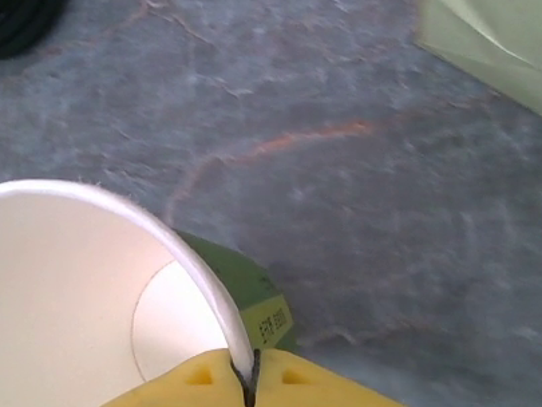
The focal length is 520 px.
Prompt: between point [329, 225] and point [2, 196] which is further from camera
Tell me briefly.
Response: point [329, 225]

Prompt: How far from the camera would you say point [123, 334] is? Answer in a sentence.
Response: That's 16.2 cm.

Prompt: Which is farther away in this picture, point [283, 7] or point [10, 316]? Answer in a sentence.
Response: Point [283, 7] is more distant.

Prompt: Depth of point [370, 342] from the viewer? Answer in a sentence.
Response: It's 20.5 cm away.

Prompt: Estimate how far from the lens point [451, 193] is. Answer in a sentence.
Response: Point [451, 193] sits about 20.7 cm away.

Prompt: Estimate the distance that separates point [451, 193] and point [123, 334]. Answer in a sentence.
Response: That's roughly 13.2 cm.

